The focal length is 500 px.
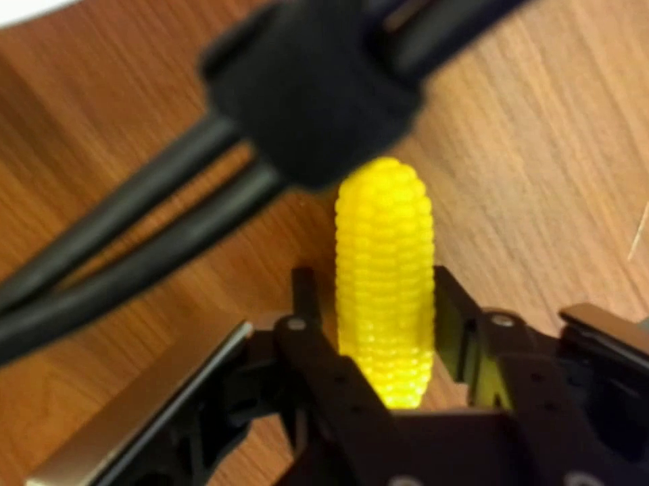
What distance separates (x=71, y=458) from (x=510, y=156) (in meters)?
0.156

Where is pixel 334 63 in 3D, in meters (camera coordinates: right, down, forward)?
(0.001, -0.026, 0.071)

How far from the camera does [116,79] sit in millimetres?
152

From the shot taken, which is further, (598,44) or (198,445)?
(598,44)

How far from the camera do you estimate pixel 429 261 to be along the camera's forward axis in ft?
0.505

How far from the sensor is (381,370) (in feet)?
0.511

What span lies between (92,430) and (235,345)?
0.124 ft

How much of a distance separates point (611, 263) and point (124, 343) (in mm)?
178

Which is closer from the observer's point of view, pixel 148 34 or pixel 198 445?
pixel 198 445

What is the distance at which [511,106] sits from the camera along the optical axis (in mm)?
171

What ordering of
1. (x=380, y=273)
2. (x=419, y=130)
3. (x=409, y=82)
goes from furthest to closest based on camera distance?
(x=419, y=130), (x=380, y=273), (x=409, y=82)

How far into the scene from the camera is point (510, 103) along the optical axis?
0.171 metres

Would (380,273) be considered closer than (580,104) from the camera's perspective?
Yes

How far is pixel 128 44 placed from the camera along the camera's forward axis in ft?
0.493

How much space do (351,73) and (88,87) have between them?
114mm

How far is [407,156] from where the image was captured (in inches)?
6.73

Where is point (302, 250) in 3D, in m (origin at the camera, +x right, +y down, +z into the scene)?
(-0.008, 0.003, 0.173)

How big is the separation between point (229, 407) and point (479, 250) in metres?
0.108

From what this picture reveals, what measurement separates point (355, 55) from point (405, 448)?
60mm

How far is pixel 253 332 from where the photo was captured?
0.411ft

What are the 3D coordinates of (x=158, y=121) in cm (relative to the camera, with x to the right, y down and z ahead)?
(-5.4, -3.9, 15.8)

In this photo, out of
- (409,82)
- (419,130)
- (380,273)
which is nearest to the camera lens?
(409,82)

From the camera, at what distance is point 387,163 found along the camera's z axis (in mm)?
150
